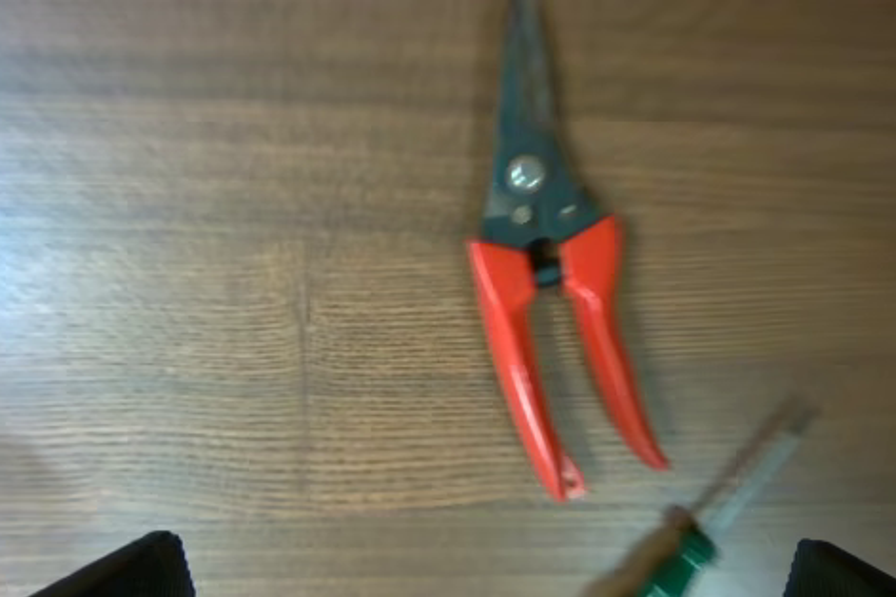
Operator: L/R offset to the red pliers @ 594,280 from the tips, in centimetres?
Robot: For the red pliers @ 594,280: 3.5 cm to the right.
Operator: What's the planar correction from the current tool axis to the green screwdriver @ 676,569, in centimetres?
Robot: To center the green screwdriver @ 676,569 on the tool axis, the gripper moves 7.2 cm to the right and 10.6 cm down.
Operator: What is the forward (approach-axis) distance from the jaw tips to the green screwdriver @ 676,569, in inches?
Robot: Around 4.2 in to go.
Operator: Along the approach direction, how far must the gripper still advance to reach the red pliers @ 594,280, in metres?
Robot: Around 0.121 m to go.
